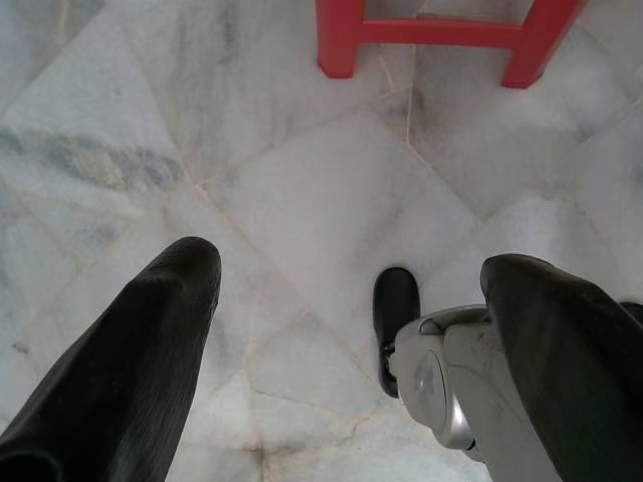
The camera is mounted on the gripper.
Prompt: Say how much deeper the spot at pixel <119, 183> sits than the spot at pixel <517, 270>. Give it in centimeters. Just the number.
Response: 59.6

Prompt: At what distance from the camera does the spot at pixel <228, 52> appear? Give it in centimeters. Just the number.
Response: 66.2

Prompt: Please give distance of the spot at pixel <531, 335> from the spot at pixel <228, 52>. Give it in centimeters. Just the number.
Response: 69.4

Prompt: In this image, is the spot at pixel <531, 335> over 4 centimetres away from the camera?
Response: yes

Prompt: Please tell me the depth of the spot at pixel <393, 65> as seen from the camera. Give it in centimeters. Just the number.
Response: 63.4

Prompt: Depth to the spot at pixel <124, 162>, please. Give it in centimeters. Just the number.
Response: 68.0

